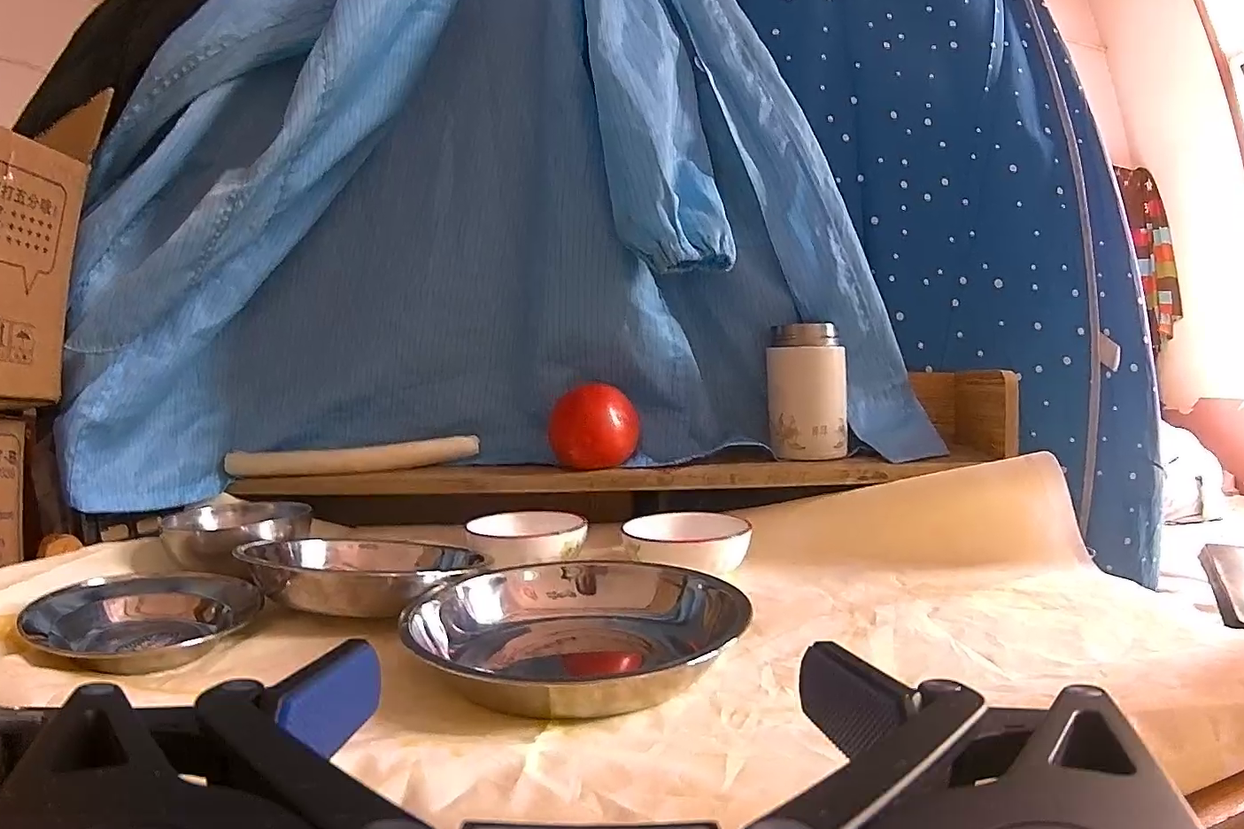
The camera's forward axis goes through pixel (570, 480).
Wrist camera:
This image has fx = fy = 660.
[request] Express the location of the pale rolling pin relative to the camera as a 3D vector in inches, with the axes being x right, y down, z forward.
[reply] (-6.0, -1.0, 21.8)
